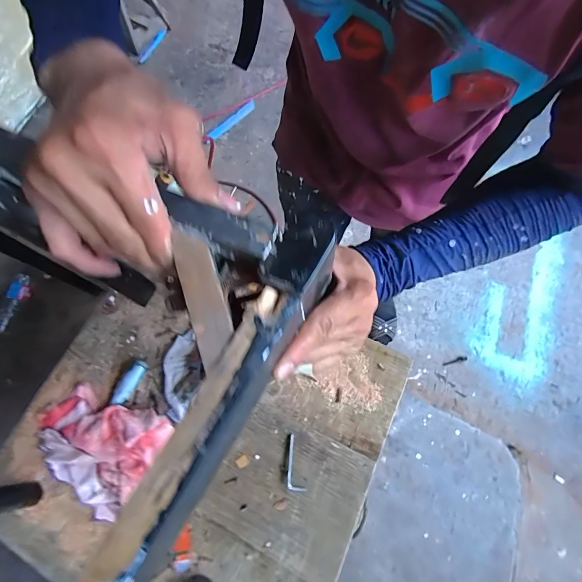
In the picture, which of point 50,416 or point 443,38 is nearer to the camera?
point 443,38

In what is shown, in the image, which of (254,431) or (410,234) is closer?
(410,234)

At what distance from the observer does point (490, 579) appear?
869 millimetres

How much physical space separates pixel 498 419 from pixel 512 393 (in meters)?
0.105

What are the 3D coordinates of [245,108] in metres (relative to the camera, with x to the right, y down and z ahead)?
(-0.212, -0.851, 1.490)

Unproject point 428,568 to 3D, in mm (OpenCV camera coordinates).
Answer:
(353, 714, 884)

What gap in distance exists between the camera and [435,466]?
3.176 feet

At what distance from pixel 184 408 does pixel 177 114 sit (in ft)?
1.630

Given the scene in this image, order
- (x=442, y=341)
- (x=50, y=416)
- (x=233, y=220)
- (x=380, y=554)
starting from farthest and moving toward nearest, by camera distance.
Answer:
(x=442, y=341), (x=380, y=554), (x=50, y=416), (x=233, y=220)

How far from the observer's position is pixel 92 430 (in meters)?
0.554

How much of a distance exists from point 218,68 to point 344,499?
6.101 feet

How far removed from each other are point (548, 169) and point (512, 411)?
1072mm

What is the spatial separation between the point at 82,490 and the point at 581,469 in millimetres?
1369

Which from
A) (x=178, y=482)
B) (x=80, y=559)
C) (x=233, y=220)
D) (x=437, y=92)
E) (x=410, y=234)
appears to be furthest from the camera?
(x=80, y=559)

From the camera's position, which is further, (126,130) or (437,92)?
(437,92)

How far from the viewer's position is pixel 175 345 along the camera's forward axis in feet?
2.005

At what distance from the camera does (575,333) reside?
118.6 centimetres

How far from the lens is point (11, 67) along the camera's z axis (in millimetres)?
1354

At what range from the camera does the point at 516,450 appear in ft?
3.431

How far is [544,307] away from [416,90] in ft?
4.223

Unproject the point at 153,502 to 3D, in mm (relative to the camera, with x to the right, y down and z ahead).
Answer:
(-67, 102, 162)

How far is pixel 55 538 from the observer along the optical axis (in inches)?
21.21

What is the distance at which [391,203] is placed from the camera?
1.728ft
